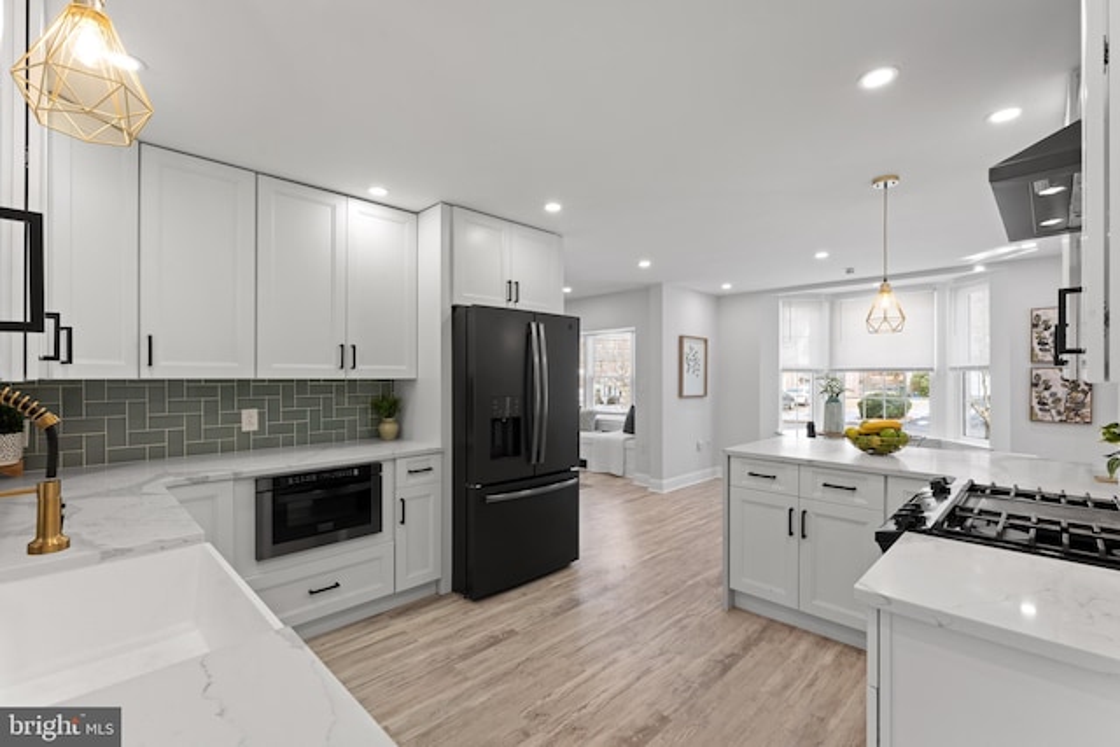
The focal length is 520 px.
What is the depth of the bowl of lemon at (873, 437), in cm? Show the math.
Opposite edges: (845, 436), (909, 436)
Actual span: about 33.3 cm
Apparent span = 909 - 845 = 64 px
Distance from the camera = focal length * actual span / apparent span = 520 * 33.3 / 64 = 270.6 cm
